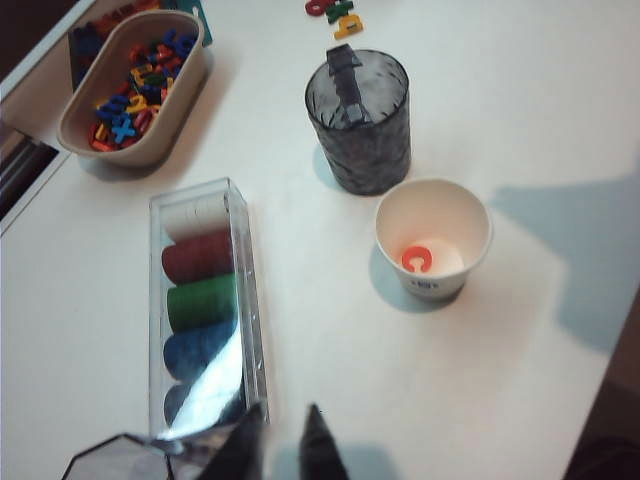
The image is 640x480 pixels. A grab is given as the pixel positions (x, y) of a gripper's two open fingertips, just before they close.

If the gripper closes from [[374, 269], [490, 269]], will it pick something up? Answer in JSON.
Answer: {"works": true}

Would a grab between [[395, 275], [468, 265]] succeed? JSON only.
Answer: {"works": false, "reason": "too_narrow"}

